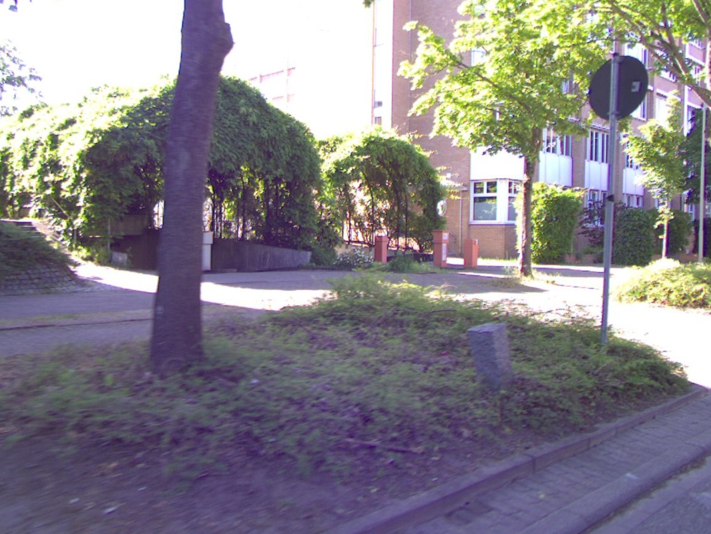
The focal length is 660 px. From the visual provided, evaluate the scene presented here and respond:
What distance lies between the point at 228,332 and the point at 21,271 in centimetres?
681

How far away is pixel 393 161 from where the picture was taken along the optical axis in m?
30.1

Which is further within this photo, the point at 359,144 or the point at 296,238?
the point at 359,144

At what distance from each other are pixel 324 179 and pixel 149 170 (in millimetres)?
11244

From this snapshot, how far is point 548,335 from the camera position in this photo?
691cm

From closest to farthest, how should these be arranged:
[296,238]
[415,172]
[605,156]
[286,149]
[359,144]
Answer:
[286,149]
[296,238]
[359,144]
[415,172]
[605,156]

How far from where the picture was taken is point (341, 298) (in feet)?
26.2

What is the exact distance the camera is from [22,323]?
7.76 metres

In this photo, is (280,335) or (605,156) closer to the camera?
(280,335)

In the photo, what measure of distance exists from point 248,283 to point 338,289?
20.5 ft

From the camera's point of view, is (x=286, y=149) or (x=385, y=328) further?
(x=286, y=149)

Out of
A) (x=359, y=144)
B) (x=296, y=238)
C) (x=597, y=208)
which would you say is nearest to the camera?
(x=296, y=238)

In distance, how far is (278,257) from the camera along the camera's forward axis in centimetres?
2443

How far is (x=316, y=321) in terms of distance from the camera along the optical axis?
735 cm

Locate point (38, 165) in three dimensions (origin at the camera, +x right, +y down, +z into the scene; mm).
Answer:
(-9884, -3045, 19377)

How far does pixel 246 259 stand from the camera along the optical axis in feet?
84.2

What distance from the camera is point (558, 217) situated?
30.6 metres

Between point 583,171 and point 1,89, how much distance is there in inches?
1313

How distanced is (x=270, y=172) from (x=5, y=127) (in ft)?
36.3

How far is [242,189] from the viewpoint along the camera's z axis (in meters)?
26.1

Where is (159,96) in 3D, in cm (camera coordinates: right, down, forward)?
(-563, -476, 1843)

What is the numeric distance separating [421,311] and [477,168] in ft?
95.7

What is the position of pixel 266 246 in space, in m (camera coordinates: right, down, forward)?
(-3.33, -0.71, 24.84)
